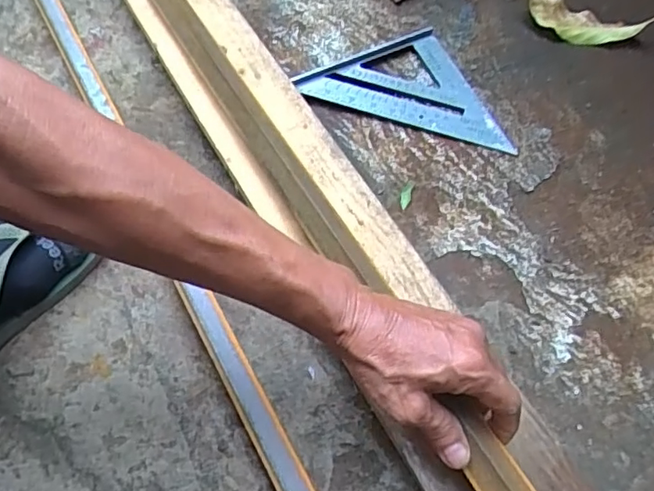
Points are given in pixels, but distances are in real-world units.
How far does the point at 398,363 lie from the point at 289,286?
84 millimetres

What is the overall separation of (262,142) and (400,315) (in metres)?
0.23

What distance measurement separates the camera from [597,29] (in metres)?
0.64

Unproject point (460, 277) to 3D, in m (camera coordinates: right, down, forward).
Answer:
(0.124, 0.029, 0.523)

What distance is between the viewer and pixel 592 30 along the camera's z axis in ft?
2.09

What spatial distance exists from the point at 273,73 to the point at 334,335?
0.34 meters

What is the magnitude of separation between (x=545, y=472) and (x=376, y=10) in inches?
20.92

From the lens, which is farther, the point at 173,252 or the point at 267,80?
the point at 267,80

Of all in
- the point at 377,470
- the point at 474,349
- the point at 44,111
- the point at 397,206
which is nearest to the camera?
the point at 44,111

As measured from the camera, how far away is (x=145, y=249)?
1.006 ft

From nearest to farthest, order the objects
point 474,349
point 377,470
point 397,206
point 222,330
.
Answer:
point 474,349
point 377,470
point 222,330
point 397,206

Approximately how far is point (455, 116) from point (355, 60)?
12.7 centimetres

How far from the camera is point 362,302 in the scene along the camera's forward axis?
1.191 ft

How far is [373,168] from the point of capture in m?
0.58

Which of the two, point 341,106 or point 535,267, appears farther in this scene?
point 341,106

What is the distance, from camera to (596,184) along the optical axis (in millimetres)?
561

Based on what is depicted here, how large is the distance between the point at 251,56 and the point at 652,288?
0.45 meters

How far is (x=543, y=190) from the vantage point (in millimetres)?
562

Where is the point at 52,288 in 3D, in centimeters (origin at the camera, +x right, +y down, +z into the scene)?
(-24.9, 3.9, 51.4)

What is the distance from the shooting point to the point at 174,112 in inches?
24.66

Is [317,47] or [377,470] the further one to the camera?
[317,47]

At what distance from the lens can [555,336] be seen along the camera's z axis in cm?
49.2

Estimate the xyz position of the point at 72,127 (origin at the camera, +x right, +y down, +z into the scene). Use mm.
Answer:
(-123, -57, 272)
